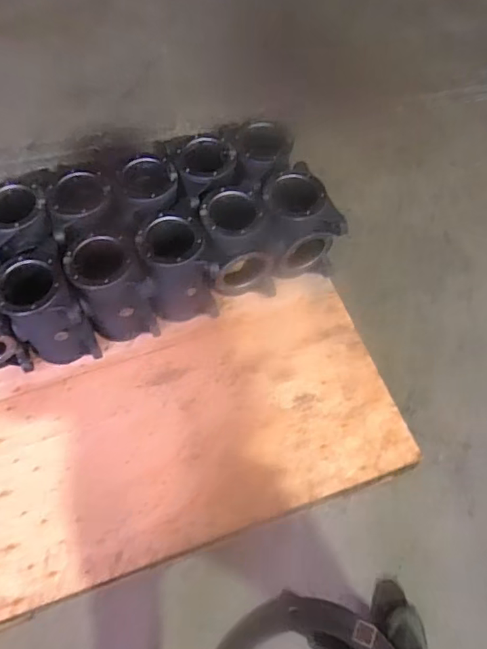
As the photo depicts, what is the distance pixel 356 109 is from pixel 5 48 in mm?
1455

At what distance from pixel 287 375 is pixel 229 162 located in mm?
595

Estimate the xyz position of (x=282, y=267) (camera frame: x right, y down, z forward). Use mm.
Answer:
(106, -154, 1408)

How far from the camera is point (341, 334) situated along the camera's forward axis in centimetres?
147.3

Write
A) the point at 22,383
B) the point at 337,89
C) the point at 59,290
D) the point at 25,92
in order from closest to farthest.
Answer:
the point at 59,290, the point at 22,383, the point at 25,92, the point at 337,89

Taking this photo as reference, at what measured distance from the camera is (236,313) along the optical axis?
1468mm

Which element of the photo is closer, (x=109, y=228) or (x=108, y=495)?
(x=108, y=495)

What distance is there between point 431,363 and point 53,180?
1.22 metres

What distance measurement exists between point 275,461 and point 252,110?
5.202ft

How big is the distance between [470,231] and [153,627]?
167.0 cm

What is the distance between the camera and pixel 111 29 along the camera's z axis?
2282 millimetres

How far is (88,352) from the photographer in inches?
54.04

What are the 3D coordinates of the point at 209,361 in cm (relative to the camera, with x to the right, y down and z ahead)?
(-9.1, 10.0, 140.3)

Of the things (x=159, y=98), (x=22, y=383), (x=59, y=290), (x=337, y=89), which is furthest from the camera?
(x=337, y=89)

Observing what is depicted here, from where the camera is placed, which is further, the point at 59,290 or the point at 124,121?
the point at 124,121

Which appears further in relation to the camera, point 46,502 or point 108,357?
point 108,357

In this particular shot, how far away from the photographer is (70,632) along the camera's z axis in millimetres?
1221

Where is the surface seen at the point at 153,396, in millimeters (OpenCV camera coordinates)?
(-233, 189, 1349)

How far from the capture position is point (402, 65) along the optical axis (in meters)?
2.41

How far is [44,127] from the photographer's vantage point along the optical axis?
1876mm

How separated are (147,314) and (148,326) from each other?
3.8 centimetres

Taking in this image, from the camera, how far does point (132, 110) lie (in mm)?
2046

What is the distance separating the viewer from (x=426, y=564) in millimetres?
1335
